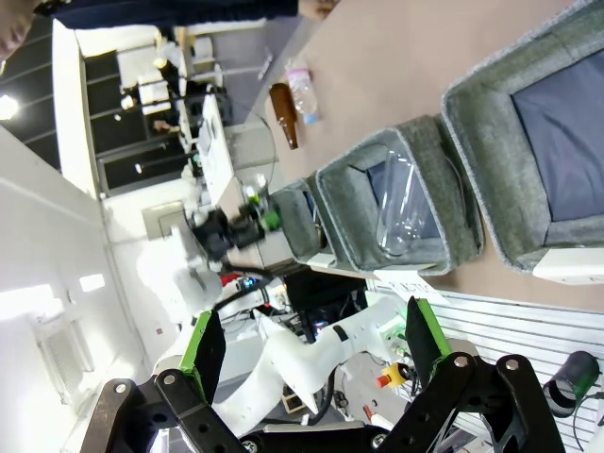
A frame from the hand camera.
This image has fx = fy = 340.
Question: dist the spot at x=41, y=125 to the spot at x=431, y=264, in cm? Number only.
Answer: 541.7

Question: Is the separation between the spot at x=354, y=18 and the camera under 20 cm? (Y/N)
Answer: N

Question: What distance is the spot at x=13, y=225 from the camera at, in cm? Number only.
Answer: 219.8

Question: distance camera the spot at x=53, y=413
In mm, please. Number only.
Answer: 1686

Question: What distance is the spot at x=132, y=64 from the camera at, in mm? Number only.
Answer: 4302

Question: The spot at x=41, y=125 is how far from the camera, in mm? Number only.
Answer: 3797

